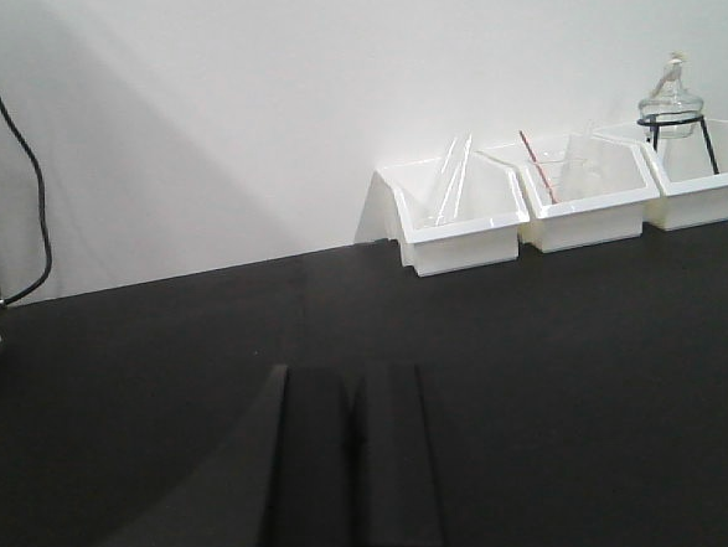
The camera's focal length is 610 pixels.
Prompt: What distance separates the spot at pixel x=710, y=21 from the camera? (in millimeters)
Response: approximately 930 millimeters

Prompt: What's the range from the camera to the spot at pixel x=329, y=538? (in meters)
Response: approximately 0.077 meters

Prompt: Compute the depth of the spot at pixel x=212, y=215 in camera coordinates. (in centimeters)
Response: approximately 92.5 centimeters

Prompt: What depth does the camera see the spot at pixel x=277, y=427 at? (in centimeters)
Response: approximately 9.6 centimeters

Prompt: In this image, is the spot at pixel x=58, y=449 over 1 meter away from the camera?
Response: no

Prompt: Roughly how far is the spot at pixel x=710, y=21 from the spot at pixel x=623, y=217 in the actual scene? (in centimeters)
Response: approximately 40.0 centimeters

